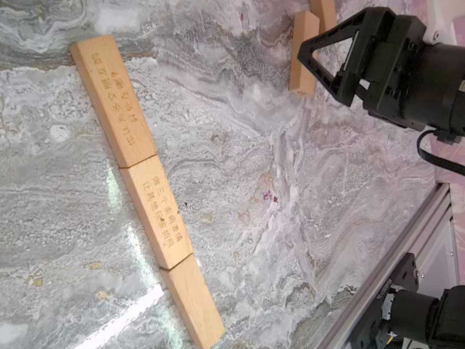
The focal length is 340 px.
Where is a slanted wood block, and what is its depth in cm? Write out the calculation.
Position in the image: (145, 178)
Edge pixels: (139, 163), (179, 262)
Span in pixels = sqrt((179 - 139)^2 + (262 - 163)^2) = 107 px
Physical span: about 7.4 cm
Depth = focal length * physical span / span in pixels = 340 * 7.4 / 107 = 23.5 cm
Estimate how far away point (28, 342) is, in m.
0.200
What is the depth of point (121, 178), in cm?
23.3
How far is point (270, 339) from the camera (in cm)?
34.5
